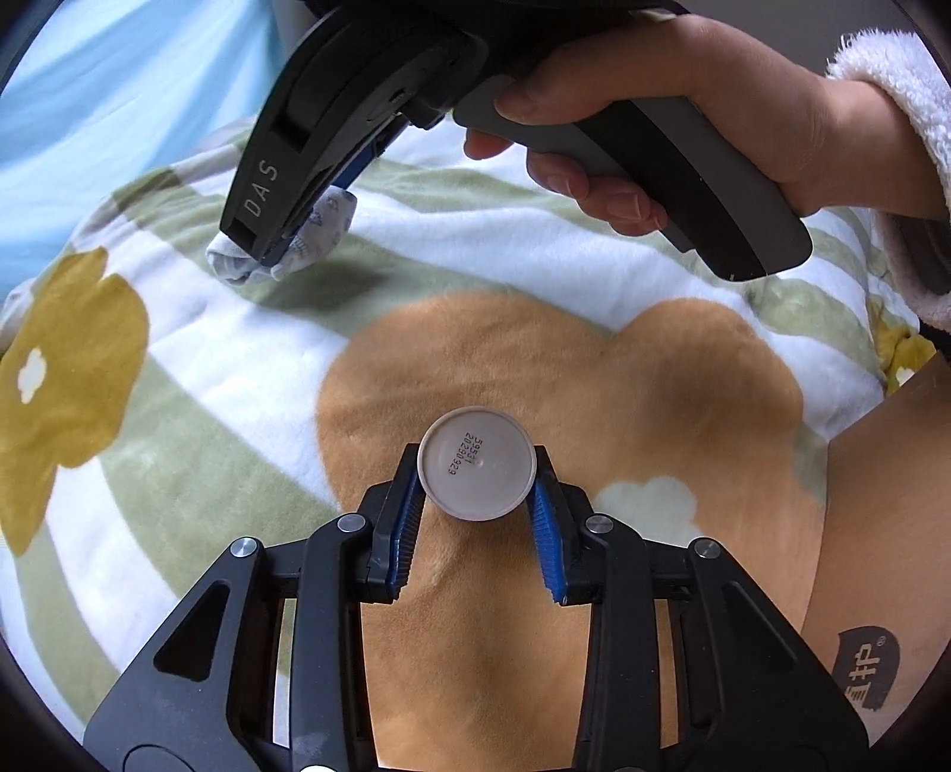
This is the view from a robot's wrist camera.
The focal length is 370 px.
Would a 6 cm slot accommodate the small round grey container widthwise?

yes

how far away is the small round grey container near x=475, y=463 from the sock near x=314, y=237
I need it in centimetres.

roughly 12.9 cm

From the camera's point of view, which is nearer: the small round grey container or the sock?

The small round grey container is in front.

